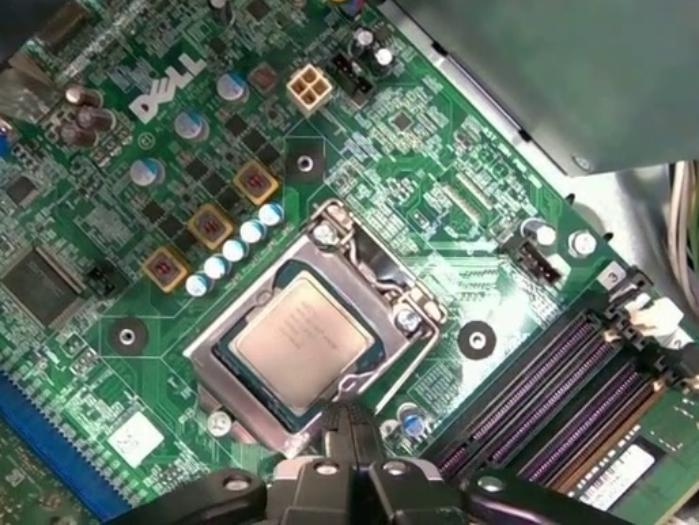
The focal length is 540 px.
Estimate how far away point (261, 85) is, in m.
0.161
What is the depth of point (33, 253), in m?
0.162
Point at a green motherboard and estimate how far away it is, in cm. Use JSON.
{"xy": [31, 259], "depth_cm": 16.2}
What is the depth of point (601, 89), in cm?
12.5
